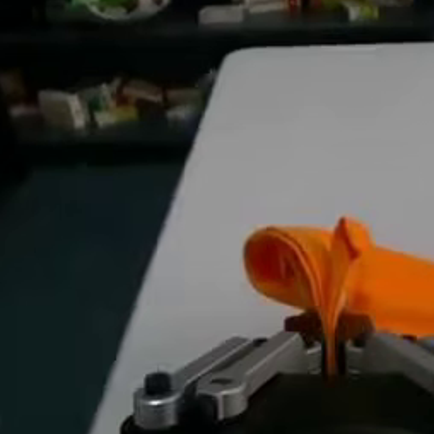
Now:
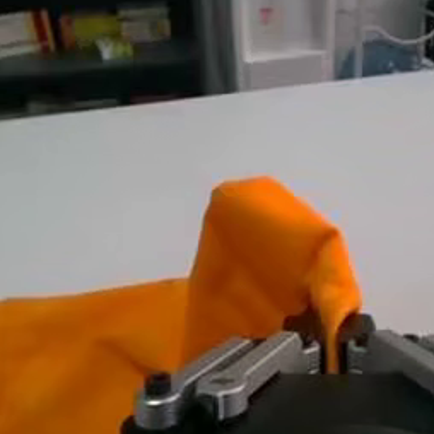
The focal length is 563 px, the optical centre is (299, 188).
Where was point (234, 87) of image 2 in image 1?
out of view
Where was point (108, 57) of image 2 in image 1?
[354, 18]
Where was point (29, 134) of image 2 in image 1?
[388, 59]
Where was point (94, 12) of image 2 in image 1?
out of view
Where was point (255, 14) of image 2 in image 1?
out of view
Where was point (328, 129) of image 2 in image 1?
out of view
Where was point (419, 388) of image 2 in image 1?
on the gripper
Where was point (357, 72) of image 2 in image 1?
out of view
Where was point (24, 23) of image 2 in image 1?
out of view
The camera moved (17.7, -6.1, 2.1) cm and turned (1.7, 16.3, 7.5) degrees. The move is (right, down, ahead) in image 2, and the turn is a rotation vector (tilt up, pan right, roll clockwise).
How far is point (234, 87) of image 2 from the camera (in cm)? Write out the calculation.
Same point in image 1: out of view, so can't triangulate
Depth by eye ~ 166.5 cm
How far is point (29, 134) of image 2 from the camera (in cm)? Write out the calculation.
Same point in image 1: (388, 59)
Lens distortion: small
Without the rotation = (388, 59) rotated by (-1.7, -16.3, -7.5) degrees = (211, 77)
Disparity in x = 211 - 29 = 182 px
Pixels from centre = 211 - 299 = -88 px
Depth = (focal length * move right - pixels from centre * move ahead) / disparity = (563 * 17.7 - (-88) * 2.1) / 182 = (9965.1 - (-184.8)) / 182 = 10149.9 / 182 = 55.8 cm
